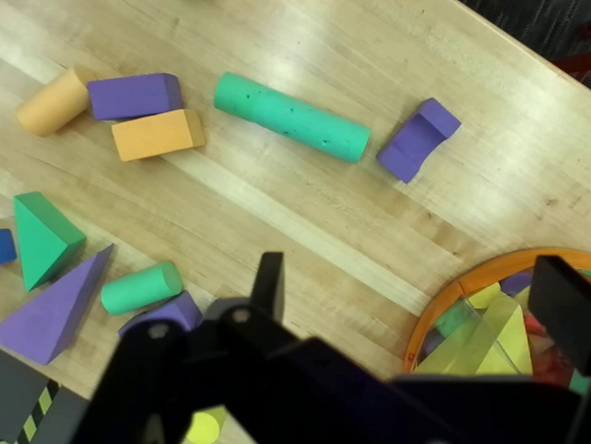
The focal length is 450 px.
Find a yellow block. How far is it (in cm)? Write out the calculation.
Position in the image: (162, 133)
Edge pixels: (116, 143), (201, 125)
Apparent size = √((201 − 116)² + (143 − 125)²) = 87 px
True size ≈ 8.6 cm
Depth = focal length × true size ÷ apparent size = 450 × 8.6 ÷ 87 = 44.5 cm
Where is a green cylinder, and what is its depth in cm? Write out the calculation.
Position in the image: (244, 99)
Edge pixels: (217, 87), (364, 147)
Apparent size = √((364 − 217)² + (147 − 87)²) = 159 px
True size ≈ 15.5 cm
Depth = focal length × true size ÷ apparent size = 450 × 15.5 ÷ 159 = 43.9 cm
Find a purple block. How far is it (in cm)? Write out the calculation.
Position in the image: (127, 97)
Edge pixels: (91, 102), (180, 91)
Apparent size = √((180 − 91)² + (102 − 91)²) = 90 px
True size ≈ 8.5 cm
Depth = focal length × true size ÷ apparent size = 450 × 8.5 ÷ 90 = 42.5 cm
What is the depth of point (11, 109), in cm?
48.3
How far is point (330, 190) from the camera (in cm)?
48.1
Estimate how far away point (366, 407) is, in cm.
7.7
